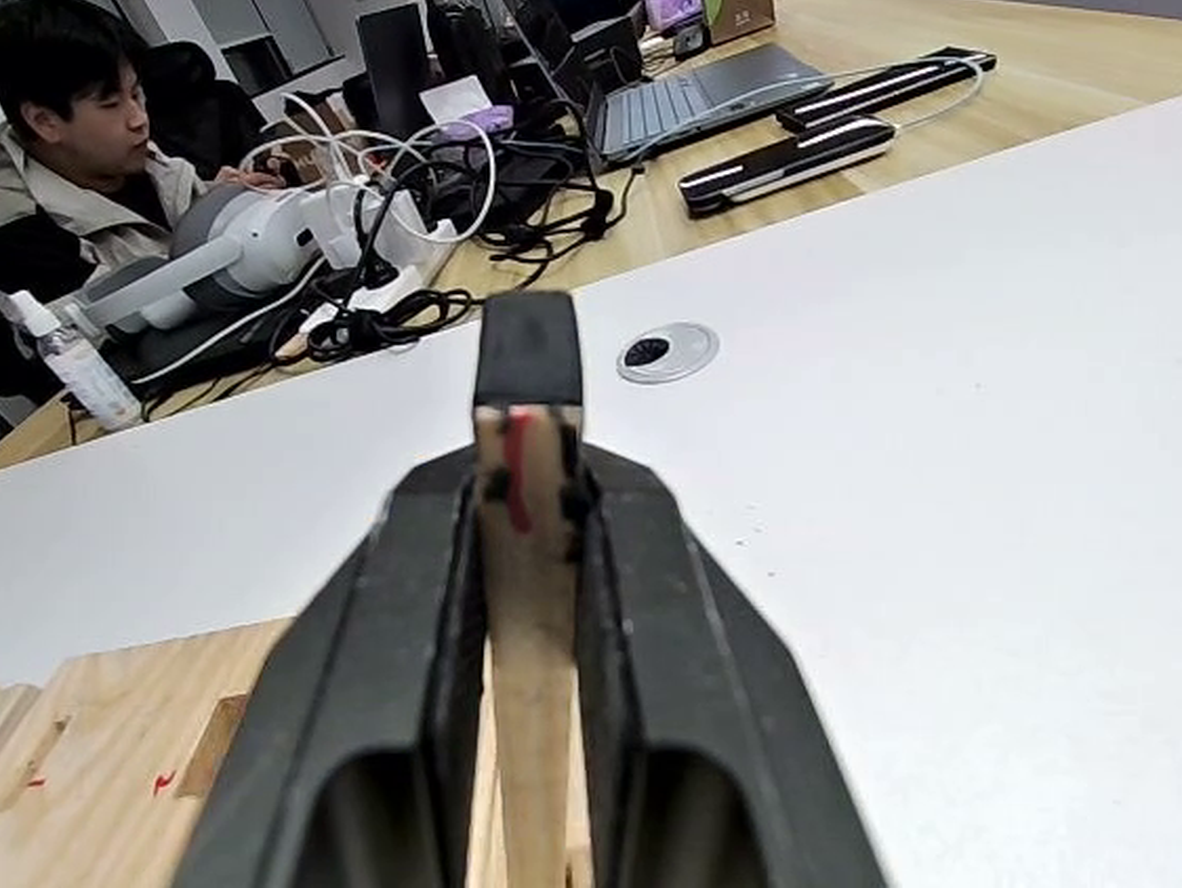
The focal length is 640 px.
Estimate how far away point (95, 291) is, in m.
0.74
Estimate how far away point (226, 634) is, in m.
0.26
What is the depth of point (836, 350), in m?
0.31
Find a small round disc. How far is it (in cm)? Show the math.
Pixel: (669, 352)
Edges: (618, 370), (716, 337)
Span in the image = sqrt((716 - 618)^2 + (370 - 337)^2) = 103 px
True span ≈ 5.7 cm
Distance = focal length * true span / span in the image = 640 * 5.7 / 103 = 35.4 cm
